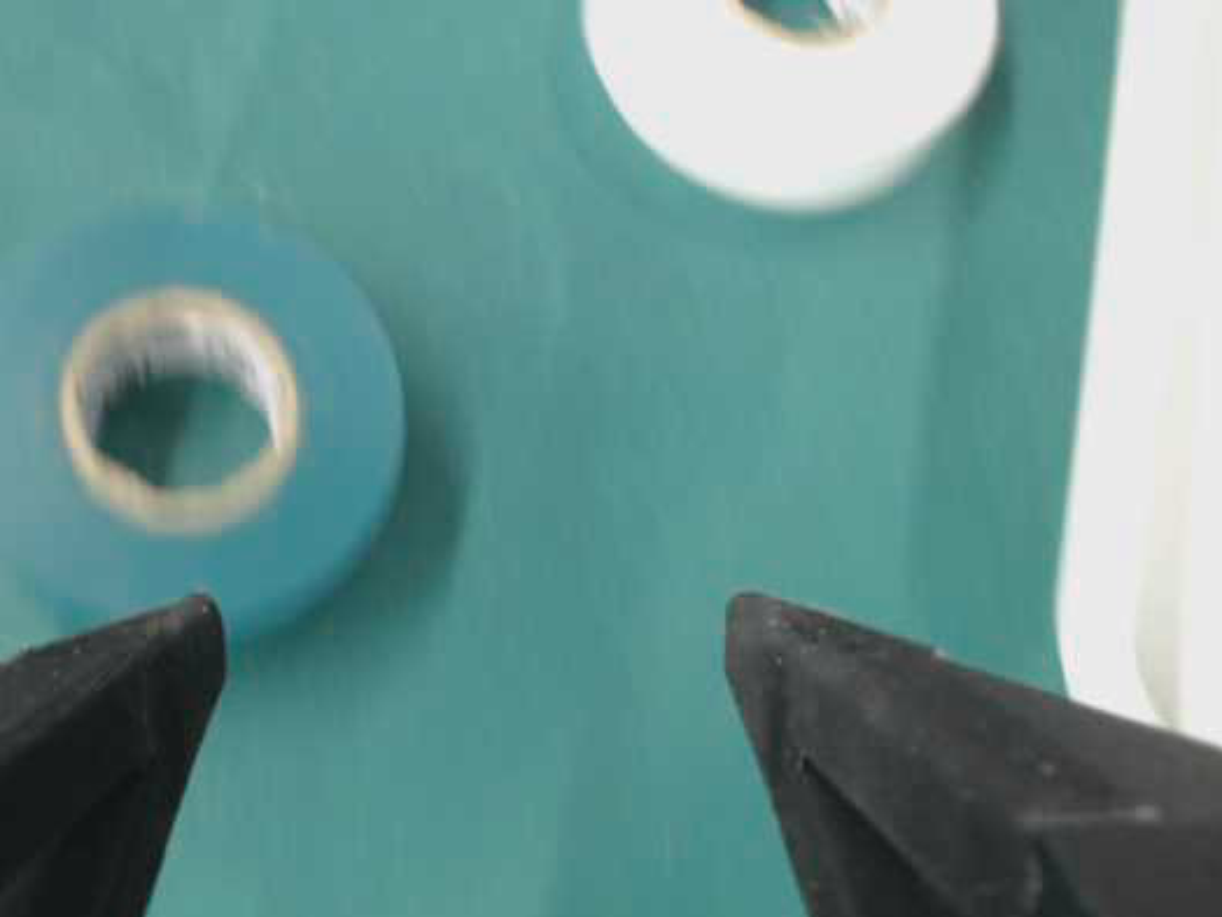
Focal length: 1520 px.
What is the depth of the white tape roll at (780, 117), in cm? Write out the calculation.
Physical size ~ 6.6 cm
Edge pixels: (614, 105), (968, 105)
Size in pixels = 968 - 614 = 354 px
Depth = focal length * physical size / size in pixels = 1520 * 6.6 / 354 = 28.3 cm
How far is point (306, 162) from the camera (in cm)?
28.1
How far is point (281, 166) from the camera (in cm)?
28.0
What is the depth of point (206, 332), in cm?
25.2
